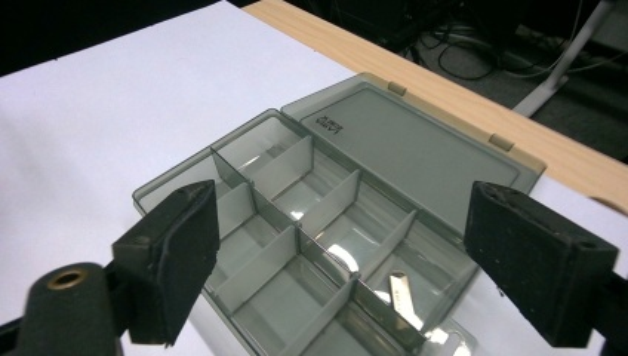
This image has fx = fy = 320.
What depth does the camera see the surface at [150, 129] at (cm)?
31.4
the surface at [22, 80] vs the surface at [470, 64], which is further away
surface at [470, 64]
What's farther from the viewpoint: the surface at [522, 288] or the surface at [134, 163]?
surface at [134, 163]
i need the depth for the surface at [526, 104]
Give it in cm.
132.9
Looking at this photo, what's the depth of the surface at [187, 291] (cm)?
7.3
Using depth, how far is the surface at [22, 80] from the surface at [522, 288] (cm)?
49.0
